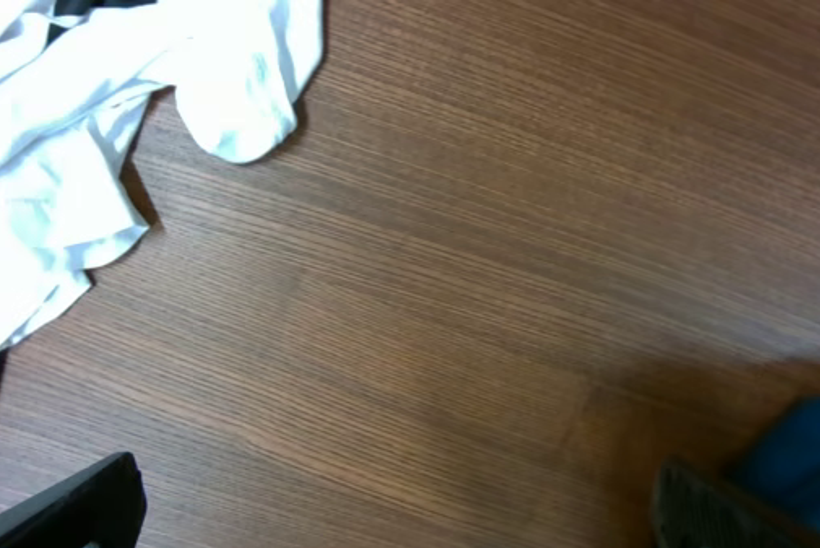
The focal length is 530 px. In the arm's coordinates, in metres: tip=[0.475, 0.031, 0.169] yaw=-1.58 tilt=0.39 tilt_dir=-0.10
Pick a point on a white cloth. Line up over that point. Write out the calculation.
White cloth: pixel (13, 113)
Where the gripper would land: (387, 334)
Gap right in the image ≈ -0.168 m
Gap up in the image ≈ 0.103 m
Image right, in the arm's axes = (cos(yaw), sin(yaw)) = (cos(-1.58), sin(-1.58)) = (-0.009, -1.000)
Image up, in the arm's axes = (-sin(yaw), cos(yaw)) = (1.000, -0.009)
Move = gap right * image right + gap up * image up = -0.168 * (-0.009, -1.000) + 0.103 * (1.000, -0.009) = (0.105, 0.167) m
Goal = tip + move = (0.475, 0.031) + (0.105, 0.167) = (0.580, 0.198) m
Length of the move = sqrt(0.105^2 + 0.167^2) = 0.197 m
Lined up before the move (within 0.02 m)? 0.197 >= 0.02, so no
